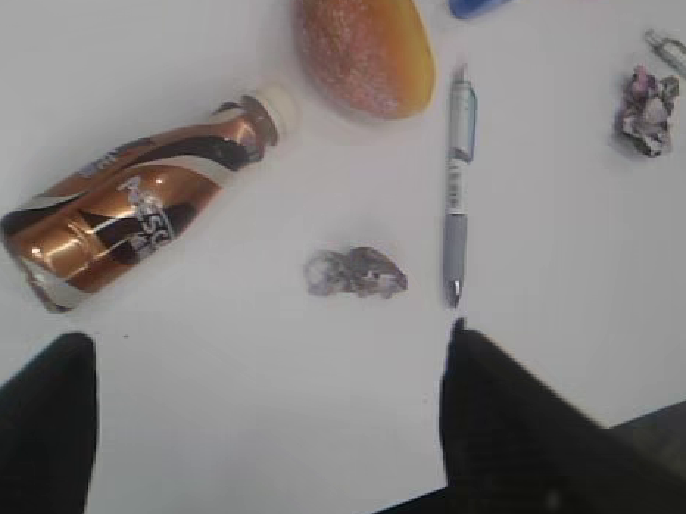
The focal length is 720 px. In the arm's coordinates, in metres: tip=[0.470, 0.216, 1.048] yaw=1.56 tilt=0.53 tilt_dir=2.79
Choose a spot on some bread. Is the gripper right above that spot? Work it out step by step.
Bread: at (365, 50)
Spot straight below the gripper: (162, 317)
Offset right in the image ≈ 0.099 m
Offset up in the image ≈ 0.141 m
Image right, in the arm's axes = (cos(yaw), sin(yaw)) = (cos(1.56), sin(1.56)) = (0.011, 1.000)
Image up, in the arm's axes = (-sin(yaw), cos(yaw)) = (-1.000, 0.011)
Move = offset right × image right + offset up × image up = 0.099 × (0.011, 1.000) + 0.141 × (-1.000, 0.011) = (-0.140, 0.101) m
Target = tip + move = (0.470, 0.216) + (-0.140, 0.101) = (0.330, 0.317) m
Length of the move = √((-0.140)² + 0.101²) = 0.173 m
Lined up (within 0.02 m)? 0.173 ≥ 0.02, so no
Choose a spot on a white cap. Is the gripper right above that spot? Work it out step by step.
White cap: at (283, 112)
Spot straight below the gripper: (162, 317)
Offset right in the image ≈ 0.060 m
Offset up in the image ≈ 0.111 m
Image right, in the arm's axes = (cos(yaw), sin(yaw)) = (cos(1.56), sin(1.56)) = (0.011, 1.000)
Image up, in the arm's axes = (-sin(yaw), cos(yaw)) = (-1.000, 0.011)
Move = offset right × image right + offset up × image up = 0.060 × (0.011, 1.000) + 0.111 × (-1.000, 0.011) = (-0.110, 0.061) m
Target = tip + move = (0.470, 0.216) + (-0.110, 0.061) = (0.360, 0.277) m
Length of the move = √((-0.110)² + 0.061²) = 0.126 m
Lined up (within 0.02 m)? 0.126 ≥ 0.02, so no
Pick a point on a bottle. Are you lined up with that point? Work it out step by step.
Bottle: at (84, 231)
Spot straight below the gripper: (162, 317)
Offset right in the image ≈ -0.041 m
Offset up in the image ≈ 0.043 m
Image right, in the arm's axes = (cos(yaw), sin(yaw)) = (cos(1.56), sin(1.56)) = (0.011, 1.000)
Image up, in the arm's axes = (-sin(yaw), cos(yaw)) = (-1.000, 0.011)
Move = offset right × image right + offset up × image up = -0.041 × (0.011, 1.000) + 0.043 × (-1.000, 0.011) = (-0.043, -0.041) m
Target = tip + move = (0.470, 0.216) + (-0.043, -0.041) = (0.427, 0.175) m
Length of the move = √((-0.043)² + (-0.041)²) = 0.059 m
Lined up (within 0.02 m)? 0.059 ≥ 0.02, so no
